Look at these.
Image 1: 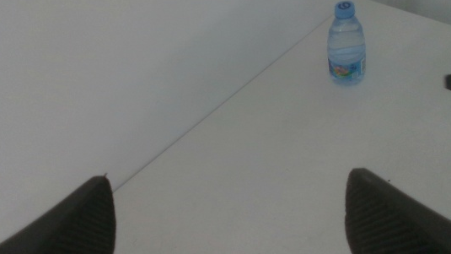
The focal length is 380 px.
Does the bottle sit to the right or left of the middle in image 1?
Right.
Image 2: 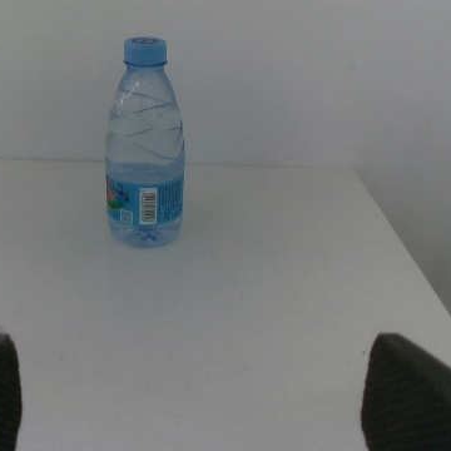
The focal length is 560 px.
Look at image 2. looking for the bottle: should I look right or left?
Left.
